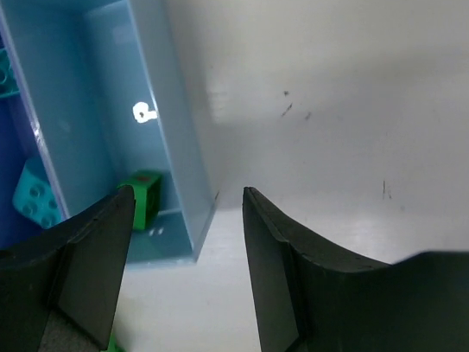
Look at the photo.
**Question:** How big is the sideways gap from the hand to the green brick at pixel (145, 182), and which way? Answer in a sentence.
**Answer:** The side-to-side move that centers the gripper on the green brick at pixel (145, 182) is 0.033 m left.

**Question:** How far does the light blue bin at pixel (85, 31) sit from the gripper fingertips? Answer in a sentence.
**Answer:** The distance from the fingertips to the light blue bin at pixel (85, 31) is 0.161 m.

